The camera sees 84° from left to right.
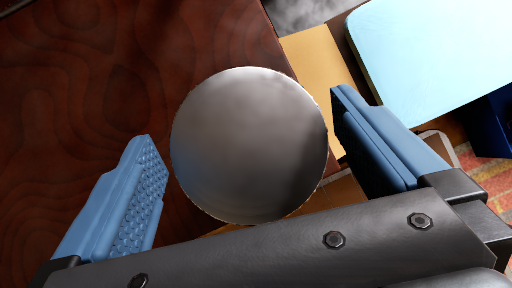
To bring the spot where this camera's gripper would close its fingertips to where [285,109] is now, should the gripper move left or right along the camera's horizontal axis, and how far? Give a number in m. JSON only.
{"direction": "right", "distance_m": 0.023}

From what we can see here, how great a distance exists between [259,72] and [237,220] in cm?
8.4

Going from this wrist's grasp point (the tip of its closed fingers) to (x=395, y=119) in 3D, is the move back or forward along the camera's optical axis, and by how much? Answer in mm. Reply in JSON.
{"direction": "back", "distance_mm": 47}

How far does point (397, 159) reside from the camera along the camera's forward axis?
0.09 metres

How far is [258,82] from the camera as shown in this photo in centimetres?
15.8

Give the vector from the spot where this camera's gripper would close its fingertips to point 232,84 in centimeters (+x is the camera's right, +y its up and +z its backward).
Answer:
(-0.7, 2.7, -0.5)

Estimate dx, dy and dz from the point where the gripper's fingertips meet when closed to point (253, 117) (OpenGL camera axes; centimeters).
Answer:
(0.5, 0.9, -0.5)

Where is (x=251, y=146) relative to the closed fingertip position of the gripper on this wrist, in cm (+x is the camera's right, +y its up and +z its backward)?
(0.4, -0.7, -0.6)

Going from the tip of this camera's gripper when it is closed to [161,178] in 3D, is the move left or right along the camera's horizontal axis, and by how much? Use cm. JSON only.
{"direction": "left", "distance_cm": 4.3}

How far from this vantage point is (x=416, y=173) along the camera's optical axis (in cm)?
8.2

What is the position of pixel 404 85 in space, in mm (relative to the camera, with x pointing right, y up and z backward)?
(272, 107, -524)

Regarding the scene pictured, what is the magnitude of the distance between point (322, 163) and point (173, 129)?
3.36 inches

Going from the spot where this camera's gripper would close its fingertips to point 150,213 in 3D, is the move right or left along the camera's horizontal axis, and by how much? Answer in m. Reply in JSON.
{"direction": "left", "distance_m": 0.042}

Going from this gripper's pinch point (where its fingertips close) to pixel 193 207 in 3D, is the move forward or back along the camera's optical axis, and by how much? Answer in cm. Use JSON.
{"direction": "forward", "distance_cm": 9.3}

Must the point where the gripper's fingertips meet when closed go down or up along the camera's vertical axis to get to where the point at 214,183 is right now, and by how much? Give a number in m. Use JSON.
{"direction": "down", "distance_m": 0.028}

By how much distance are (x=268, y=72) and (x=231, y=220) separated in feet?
0.28

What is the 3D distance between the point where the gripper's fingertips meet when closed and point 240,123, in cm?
0.8

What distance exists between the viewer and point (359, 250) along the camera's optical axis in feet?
0.18

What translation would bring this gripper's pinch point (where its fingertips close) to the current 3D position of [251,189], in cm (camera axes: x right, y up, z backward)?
(0.4, -3.1, -0.7)

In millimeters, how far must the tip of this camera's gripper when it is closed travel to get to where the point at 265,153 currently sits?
17
